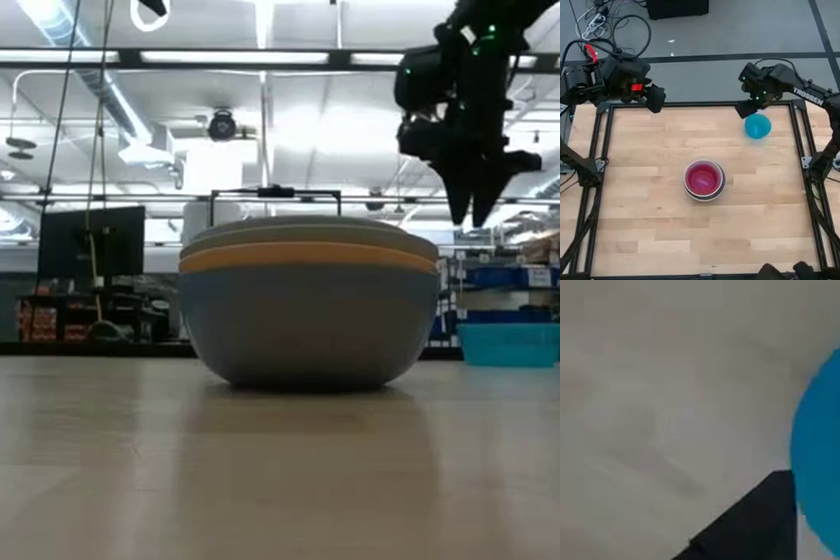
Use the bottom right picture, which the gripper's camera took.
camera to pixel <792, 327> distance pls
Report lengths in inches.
10.4 in
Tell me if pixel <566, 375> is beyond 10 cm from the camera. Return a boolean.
True
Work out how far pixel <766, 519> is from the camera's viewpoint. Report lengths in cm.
8.4 cm
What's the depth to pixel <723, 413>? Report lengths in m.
0.280 m
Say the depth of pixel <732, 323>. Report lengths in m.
0.270 m
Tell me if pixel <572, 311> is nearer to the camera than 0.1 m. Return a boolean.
False
